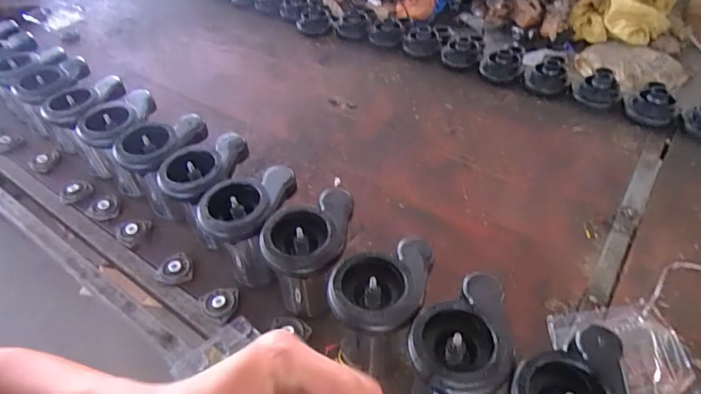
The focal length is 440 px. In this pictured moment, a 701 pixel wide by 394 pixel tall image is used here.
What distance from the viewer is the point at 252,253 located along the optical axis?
78.5cm

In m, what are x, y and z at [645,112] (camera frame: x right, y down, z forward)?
(0.736, -0.211, 1.094)

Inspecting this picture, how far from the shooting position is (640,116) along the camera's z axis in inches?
43.08

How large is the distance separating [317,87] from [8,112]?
879mm

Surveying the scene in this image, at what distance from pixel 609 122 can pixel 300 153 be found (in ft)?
2.562

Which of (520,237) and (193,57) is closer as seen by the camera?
(520,237)

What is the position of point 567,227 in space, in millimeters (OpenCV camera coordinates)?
(435, 60, 876)

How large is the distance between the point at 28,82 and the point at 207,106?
0.412 meters

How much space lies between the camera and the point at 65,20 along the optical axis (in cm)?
164.9

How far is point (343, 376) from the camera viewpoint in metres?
0.226

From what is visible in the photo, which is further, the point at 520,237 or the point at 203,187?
the point at 520,237

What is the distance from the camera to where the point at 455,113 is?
1162mm

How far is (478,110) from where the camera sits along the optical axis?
1.170 m

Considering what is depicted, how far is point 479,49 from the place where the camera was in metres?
1.306

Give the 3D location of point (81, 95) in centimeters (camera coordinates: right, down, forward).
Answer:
(-59.6, -22.6, 96.9)

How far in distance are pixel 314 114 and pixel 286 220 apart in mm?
529

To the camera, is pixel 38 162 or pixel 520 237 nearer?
pixel 520 237

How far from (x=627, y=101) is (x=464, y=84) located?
0.408m

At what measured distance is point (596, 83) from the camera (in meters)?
1.158

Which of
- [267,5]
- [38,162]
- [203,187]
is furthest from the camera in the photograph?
[267,5]

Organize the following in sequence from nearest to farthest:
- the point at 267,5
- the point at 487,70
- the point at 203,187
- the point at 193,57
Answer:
1. the point at 203,187
2. the point at 487,70
3. the point at 193,57
4. the point at 267,5

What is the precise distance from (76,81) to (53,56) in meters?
0.134

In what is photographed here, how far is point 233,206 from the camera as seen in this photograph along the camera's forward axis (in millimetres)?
709
